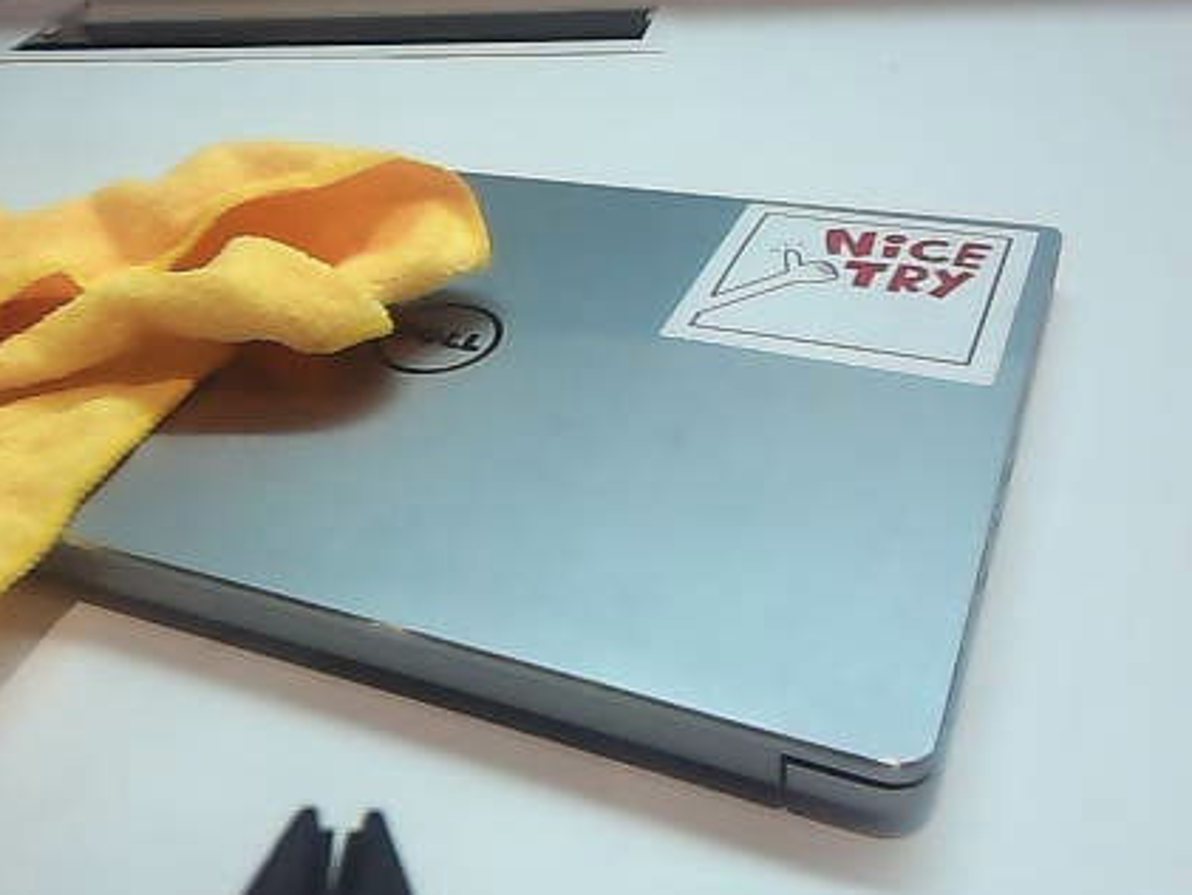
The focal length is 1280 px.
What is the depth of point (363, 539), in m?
0.313
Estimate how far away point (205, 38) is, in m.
0.744
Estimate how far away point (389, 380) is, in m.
0.371
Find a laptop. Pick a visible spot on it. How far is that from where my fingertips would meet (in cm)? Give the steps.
Where the fingertips would meet: pixel (343, 865), depth ≈ 9.6 cm
Laptop: pixel (652, 497), depth ≈ 31.5 cm
Forward = object depth - fingertip depth = 31.5 - 9.6 = 21.9 cm
Right of the fingertips ≈ 5.5 cm
Down from the fingertips ≈ -0.5 cm
Total distance = sqrt(forward^2 + right^2 + down^2) = sqrt(21.9^2 + 5.5^2 + (-0.5)^2) = 22.6 cm
